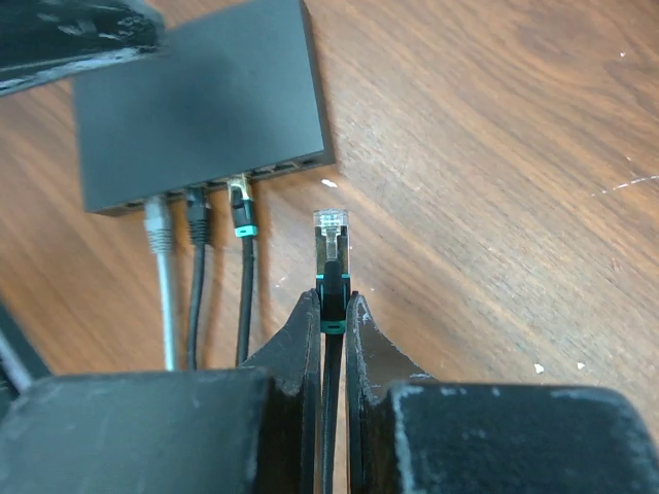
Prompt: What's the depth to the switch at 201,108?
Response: The switch at 201,108 sits about 235 mm away.

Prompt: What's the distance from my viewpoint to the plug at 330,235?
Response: Roughly 133 mm.

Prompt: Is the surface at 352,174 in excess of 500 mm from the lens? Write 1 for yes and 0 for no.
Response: 0

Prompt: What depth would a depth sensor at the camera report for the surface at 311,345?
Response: Its depth is about 97 mm.

